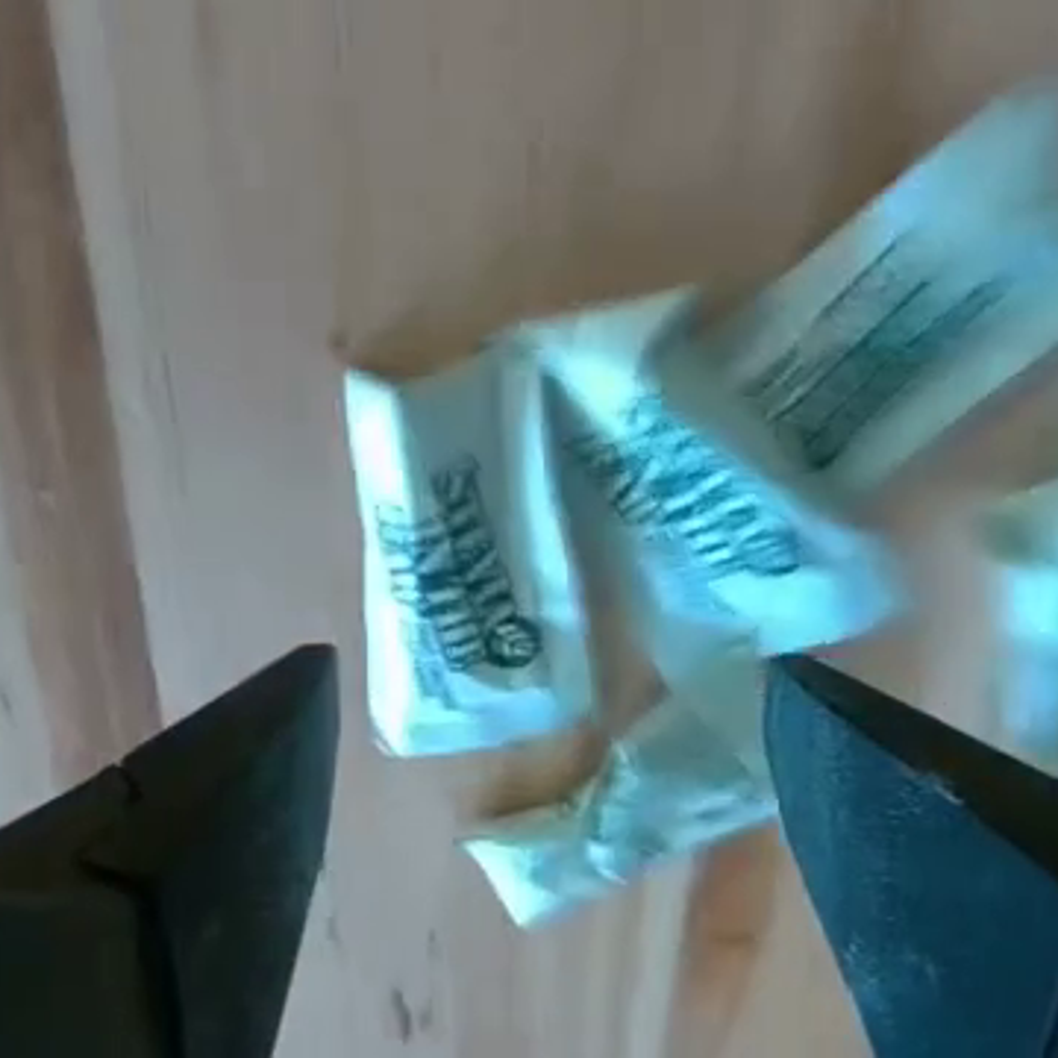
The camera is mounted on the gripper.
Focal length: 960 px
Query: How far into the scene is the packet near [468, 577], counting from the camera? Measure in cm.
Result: Around 13.4 cm.
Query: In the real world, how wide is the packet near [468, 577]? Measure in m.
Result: Around 0.028 m.
